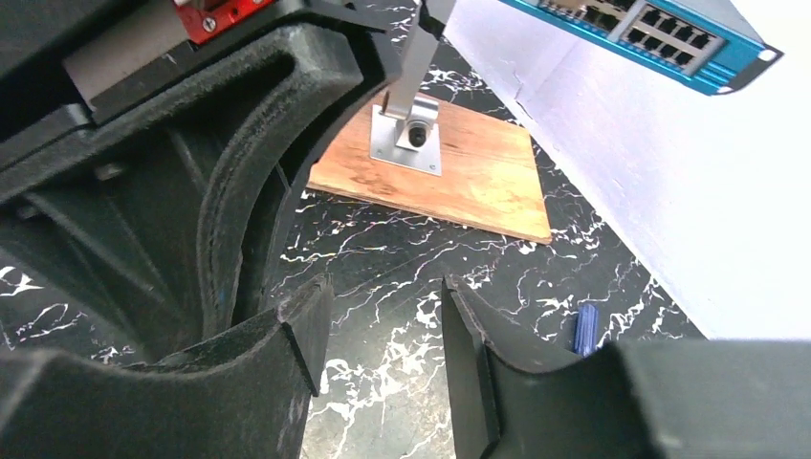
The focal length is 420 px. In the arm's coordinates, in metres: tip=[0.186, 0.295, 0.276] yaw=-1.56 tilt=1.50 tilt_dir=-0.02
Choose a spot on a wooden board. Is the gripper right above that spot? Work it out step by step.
Wooden board: at (485, 195)
Going straight down, the gripper lands at: (290, 425)
Error right in the image ≈ 0.216 m
Error up in the image ≈ 0.298 m
Image right, in the arm's axes = (cos(yaw), sin(yaw)) = (cos(-1.56), sin(-1.56)) = (0.011, -1.000)
Image up, in the arm's axes = (-sin(yaw), cos(yaw)) = (1.000, 0.011)
Move = error right × image right + error up × image up = 0.216 × (0.011, -1.000) + 0.298 × (1.000, 0.011) = (0.300, -0.213) m
Target = tip + move = (0.186, 0.295) + (0.300, -0.213) = (0.486, 0.082) m
Length of the move = √(0.300² + (-0.213)²) = 0.368 m
Lined up (within 0.02 m)? 0.368 ≥ 0.02, so no
